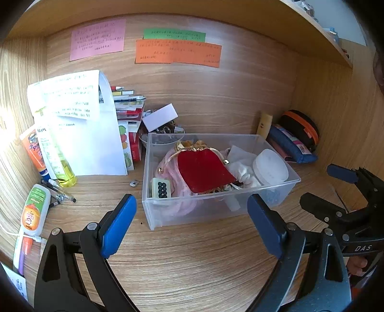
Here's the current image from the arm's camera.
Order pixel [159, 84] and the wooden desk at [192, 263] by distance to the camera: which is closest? wooden desk at [192, 263]
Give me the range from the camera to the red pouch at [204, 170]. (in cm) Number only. 19.5
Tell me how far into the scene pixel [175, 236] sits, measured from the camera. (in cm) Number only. 19.5
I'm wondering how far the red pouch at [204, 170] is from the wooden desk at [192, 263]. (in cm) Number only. 13.3
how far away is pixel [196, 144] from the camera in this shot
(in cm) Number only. 23.7
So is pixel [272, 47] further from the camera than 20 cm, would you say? Yes
